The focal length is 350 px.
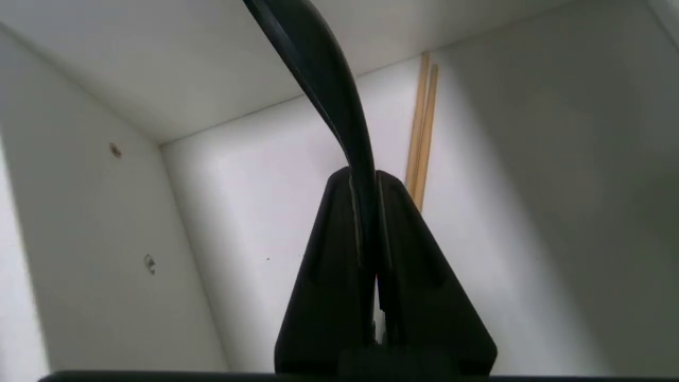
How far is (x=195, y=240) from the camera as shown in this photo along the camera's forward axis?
231 millimetres

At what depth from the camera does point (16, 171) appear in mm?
112

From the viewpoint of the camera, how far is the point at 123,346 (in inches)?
5.14

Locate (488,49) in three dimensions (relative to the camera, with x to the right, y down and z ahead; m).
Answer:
(0.117, -0.110, 0.272)

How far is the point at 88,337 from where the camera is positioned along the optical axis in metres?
0.115

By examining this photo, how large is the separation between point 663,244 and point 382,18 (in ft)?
0.812

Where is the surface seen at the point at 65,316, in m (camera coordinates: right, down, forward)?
(-0.086, 0.040, 0.109)

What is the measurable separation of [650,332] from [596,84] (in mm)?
181

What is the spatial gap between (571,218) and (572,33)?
15.0cm

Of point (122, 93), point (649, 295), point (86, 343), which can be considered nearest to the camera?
point (86, 343)

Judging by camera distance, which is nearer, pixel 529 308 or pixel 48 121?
pixel 48 121

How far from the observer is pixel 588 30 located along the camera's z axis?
0.277 m

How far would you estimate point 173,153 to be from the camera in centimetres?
24.0

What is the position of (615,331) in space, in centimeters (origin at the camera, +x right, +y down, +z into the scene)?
(18.1, 9.3, 22.7)

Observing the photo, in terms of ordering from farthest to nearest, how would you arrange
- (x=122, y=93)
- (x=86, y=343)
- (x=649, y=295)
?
1. (x=649, y=295)
2. (x=122, y=93)
3. (x=86, y=343)

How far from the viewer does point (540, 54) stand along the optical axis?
27.5 cm

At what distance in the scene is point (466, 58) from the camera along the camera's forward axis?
27.0cm

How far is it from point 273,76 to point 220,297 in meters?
0.144

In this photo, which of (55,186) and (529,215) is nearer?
(55,186)

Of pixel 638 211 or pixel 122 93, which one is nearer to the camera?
pixel 122 93

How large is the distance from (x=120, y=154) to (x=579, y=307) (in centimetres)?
29.4

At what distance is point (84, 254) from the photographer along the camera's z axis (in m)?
0.128

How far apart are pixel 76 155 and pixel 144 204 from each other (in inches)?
1.94
